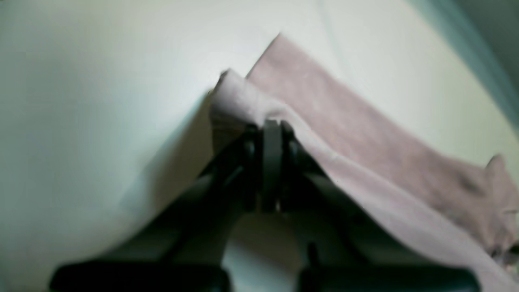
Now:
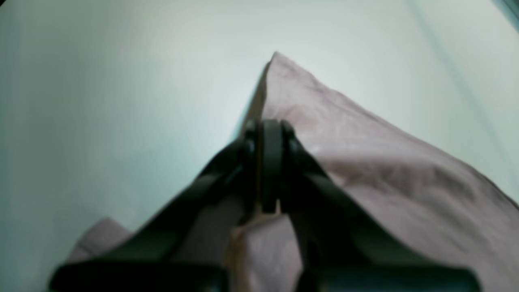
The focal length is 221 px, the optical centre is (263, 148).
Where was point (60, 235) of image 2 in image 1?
[34, 264]
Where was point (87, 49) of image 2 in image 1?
[31, 93]
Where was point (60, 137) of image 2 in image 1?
[19, 183]
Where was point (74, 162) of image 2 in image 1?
[36, 204]
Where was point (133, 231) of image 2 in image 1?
[94, 255]
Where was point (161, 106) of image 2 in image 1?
[109, 148]
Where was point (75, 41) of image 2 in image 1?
[17, 86]
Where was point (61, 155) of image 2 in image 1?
[23, 200]
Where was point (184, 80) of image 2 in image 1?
[130, 121]
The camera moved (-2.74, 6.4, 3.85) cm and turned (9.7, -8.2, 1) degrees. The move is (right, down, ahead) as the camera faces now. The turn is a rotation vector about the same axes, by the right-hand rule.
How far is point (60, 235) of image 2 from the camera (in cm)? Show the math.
Match in image 1: (34, 264)
Lens distortion: too large to triangulate
Depth by eye ≈ 12.0 cm
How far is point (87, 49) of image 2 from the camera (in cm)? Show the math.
Match in image 1: (31, 93)
Lens distortion: too large to triangulate
Depth by eye ≈ 15.9 cm
